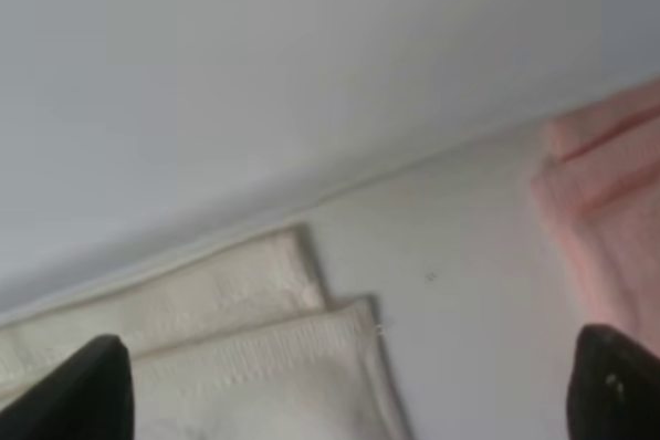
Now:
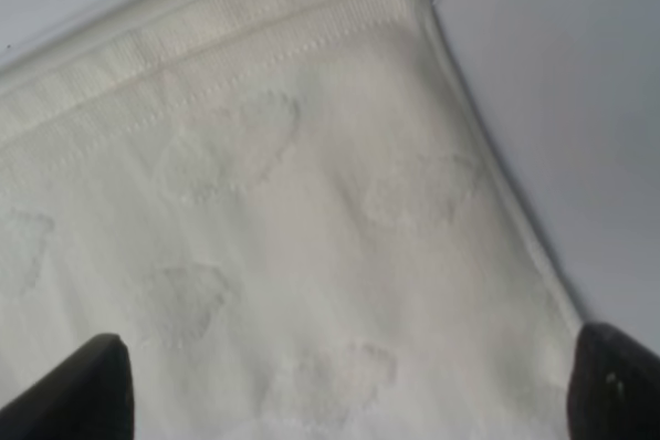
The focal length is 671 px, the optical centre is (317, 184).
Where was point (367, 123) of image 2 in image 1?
out of view
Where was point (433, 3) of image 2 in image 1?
[379, 335]
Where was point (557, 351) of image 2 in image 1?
out of view
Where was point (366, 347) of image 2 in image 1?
out of view
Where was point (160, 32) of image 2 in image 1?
[45, 334]
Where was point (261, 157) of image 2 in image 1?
out of view
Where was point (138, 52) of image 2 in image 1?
[17, 354]
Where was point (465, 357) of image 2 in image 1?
out of view
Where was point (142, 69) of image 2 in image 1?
[21, 372]
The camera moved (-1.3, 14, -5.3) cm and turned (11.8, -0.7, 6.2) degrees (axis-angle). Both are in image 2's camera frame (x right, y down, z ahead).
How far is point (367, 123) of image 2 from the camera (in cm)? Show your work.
In image 1: out of view, so can't triangulate
Estimated depth ≈ 23.0 cm
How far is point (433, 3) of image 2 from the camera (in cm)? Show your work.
In image 1: (379, 335)
Lens distortion: small
Corrected for the turn = (379, 335) rotated by (-11.8, 0.7, -6.2) degrees = (417, 481)
Disparity in y = 481 - 3 = 478 px
Pixels from centre = 481 - 184 = 297 px
Depth = (focal length · move down - pixels from centre · move ahead) / disparity = (671 · 14 - 297 · (-5.3)) / 478 = (9394 - (-1574.1)) / 478 = 10968.1 / 478 = 22.9 cm
